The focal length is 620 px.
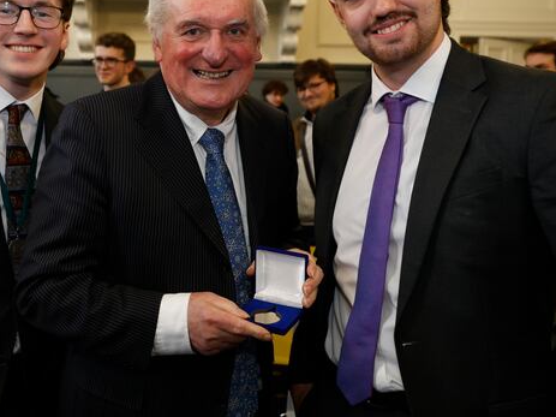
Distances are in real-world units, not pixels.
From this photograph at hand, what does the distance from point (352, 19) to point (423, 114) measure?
255 mm

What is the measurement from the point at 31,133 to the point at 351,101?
822mm

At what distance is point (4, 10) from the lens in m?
1.44

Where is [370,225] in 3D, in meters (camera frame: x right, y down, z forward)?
(0.19, 0.03, 1.33)

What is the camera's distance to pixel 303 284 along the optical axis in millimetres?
1303

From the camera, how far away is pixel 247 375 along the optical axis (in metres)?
1.49

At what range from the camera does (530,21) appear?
314 inches

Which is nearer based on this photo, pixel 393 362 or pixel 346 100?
pixel 393 362

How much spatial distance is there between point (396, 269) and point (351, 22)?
539mm

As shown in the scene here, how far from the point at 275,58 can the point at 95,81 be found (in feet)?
7.56

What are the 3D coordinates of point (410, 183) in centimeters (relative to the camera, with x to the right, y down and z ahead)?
(27, -5, 133)

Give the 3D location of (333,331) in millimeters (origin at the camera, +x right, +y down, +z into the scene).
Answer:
(127, 290, 1518)

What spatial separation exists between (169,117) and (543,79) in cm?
76

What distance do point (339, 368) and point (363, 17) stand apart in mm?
763

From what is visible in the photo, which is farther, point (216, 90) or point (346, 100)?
point (346, 100)

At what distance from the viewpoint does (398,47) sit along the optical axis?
133cm

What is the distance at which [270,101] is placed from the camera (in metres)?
5.62

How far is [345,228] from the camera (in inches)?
56.3

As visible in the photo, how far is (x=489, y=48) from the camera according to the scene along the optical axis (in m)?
7.93

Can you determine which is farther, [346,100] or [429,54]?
[346,100]

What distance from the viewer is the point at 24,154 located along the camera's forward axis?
1.48 metres
